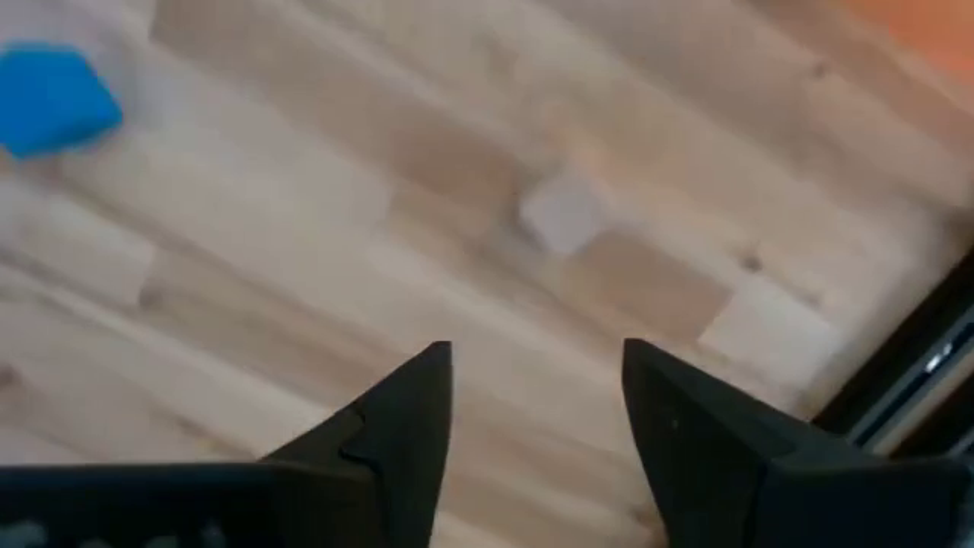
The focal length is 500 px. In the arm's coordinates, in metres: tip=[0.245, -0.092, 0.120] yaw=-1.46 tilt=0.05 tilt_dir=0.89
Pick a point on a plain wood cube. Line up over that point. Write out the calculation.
Plain wood cube: at (562, 210)
Going straight down, the gripper lands at: (529, 226)
Error right in the picture ~ 0.015 m
Error up in the picture ~ 0.007 m
Picture right, in the arm's axes = (cos(yaw), sin(yaw)) = (cos(-1.46), sin(-1.46)) = (0.111, -0.994)
Picture up, in the arm's axes = (-sin(yaw), cos(yaw)) = (0.994, 0.111)
Move = error right * picture right + error up * picture up = 0.015 * (0.111, -0.994) + 0.007 * (0.994, 0.111) = (0.009, -0.014) m
New position = tip + move = (0.245, -0.092) + (0.009, -0.014) = (0.254, -0.106) m
Length of the move = sqrt(0.009**2 + (-0.014)**2) = 0.017 m
Already lined up (within 0.02 m)? 0.017 < 0.02, so yes
